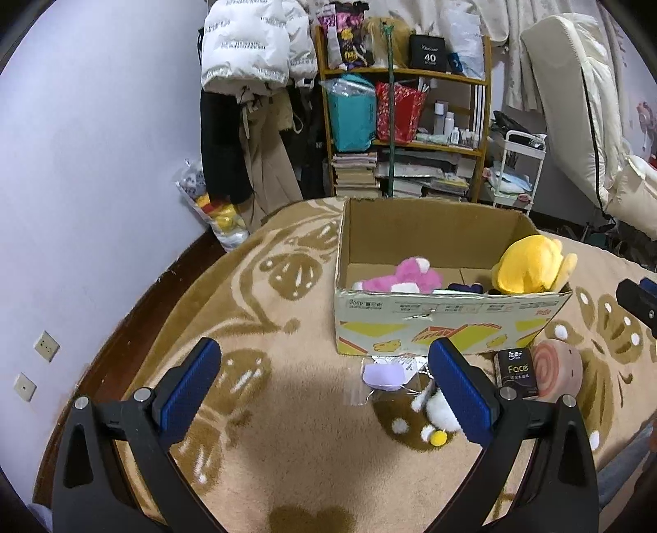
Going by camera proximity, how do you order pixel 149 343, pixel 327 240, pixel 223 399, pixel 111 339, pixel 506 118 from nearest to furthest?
pixel 223 399 → pixel 327 240 → pixel 506 118 → pixel 111 339 → pixel 149 343

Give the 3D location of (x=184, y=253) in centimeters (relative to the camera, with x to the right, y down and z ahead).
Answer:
(-67.5, -6.6, 108.4)

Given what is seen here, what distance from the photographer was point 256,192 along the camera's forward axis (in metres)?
1.050

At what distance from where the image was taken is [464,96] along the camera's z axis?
88.5cm

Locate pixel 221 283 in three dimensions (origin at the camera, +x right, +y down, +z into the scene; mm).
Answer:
(-186, 29, 428)

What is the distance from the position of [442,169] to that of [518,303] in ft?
3.411

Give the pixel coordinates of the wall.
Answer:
(82, 163)

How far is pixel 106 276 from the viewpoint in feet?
2.319

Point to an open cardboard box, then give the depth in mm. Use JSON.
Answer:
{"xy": [444, 323], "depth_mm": 203}

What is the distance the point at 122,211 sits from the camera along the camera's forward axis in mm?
726

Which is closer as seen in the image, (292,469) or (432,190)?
(292,469)

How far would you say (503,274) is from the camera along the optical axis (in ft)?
0.751

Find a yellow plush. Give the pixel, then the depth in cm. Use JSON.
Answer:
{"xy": [529, 264], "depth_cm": 19.1}

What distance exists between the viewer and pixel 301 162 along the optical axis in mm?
1095

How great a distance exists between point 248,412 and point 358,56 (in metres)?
1.148

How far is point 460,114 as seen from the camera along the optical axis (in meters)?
0.939

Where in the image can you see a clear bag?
[381,375]

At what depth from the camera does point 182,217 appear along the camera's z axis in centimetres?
102.7

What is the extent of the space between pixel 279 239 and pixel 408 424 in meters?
0.378

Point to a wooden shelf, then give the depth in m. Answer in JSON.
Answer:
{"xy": [404, 70], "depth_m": 0.725}

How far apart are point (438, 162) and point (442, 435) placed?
3.670 feet

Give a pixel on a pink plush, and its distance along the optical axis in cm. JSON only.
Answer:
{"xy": [400, 279], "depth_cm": 26.3}

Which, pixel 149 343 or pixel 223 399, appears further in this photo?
pixel 149 343
